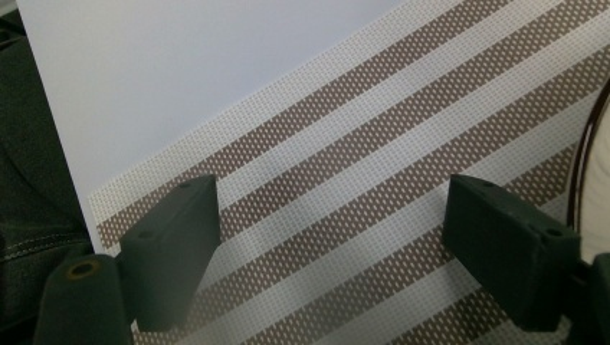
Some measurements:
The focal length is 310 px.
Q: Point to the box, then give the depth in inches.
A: No box in view, so I can't say.
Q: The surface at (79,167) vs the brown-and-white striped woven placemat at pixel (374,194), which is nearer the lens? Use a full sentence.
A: Checking the surface at (79,167) against the brown-and-white striped woven placemat at pixel (374,194), the one with less depth is the brown-and-white striped woven placemat at pixel (374,194).
